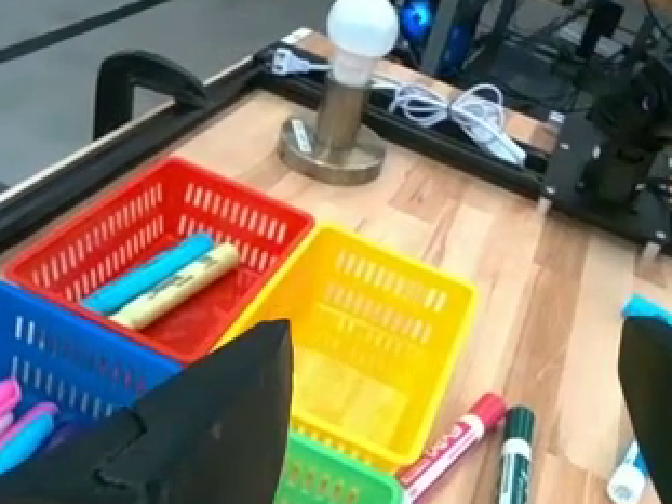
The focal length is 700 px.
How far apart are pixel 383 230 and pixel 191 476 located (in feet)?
1.651

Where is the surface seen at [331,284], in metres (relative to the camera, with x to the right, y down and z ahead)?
(-0.002, 0.021, 0.470)

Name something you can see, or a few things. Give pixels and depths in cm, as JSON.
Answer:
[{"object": "table", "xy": [569, 321], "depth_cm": 52.4}]

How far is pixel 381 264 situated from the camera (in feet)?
1.488

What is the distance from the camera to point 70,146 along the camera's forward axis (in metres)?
2.125

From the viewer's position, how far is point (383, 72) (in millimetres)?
802

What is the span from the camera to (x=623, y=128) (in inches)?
23.38

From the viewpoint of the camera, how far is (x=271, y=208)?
0.467 metres

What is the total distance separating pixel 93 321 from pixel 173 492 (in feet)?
1.017

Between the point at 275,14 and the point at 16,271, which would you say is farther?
the point at 275,14

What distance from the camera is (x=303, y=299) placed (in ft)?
1.486

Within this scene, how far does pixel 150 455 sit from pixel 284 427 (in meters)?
0.036

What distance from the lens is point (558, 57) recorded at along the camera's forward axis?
2.933 m

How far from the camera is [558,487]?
1.310ft

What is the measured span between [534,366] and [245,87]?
0.395 m

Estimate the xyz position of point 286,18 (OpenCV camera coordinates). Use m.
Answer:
(-0.227, -1.096, 3.288)

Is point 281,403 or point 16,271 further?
point 16,271

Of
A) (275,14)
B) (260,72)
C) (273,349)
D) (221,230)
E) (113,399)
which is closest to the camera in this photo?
(273,349)
